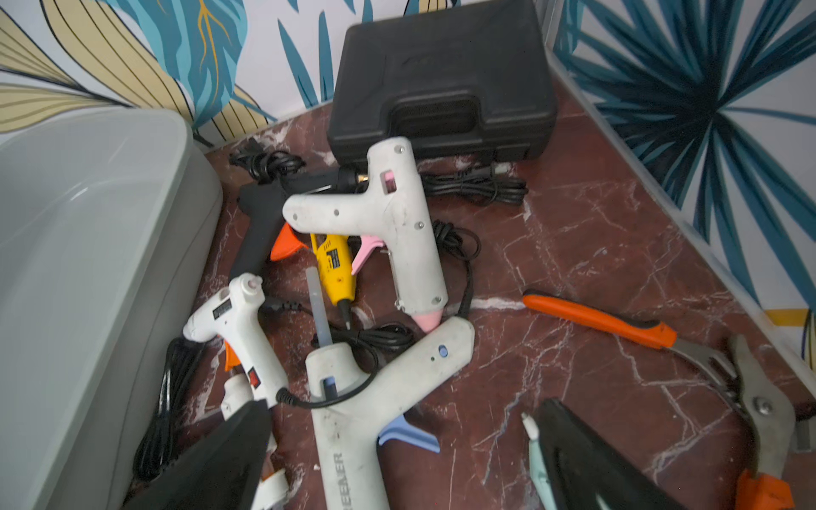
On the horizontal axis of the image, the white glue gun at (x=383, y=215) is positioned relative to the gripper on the left.
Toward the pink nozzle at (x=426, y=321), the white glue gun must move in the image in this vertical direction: down.
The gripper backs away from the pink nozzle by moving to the left.
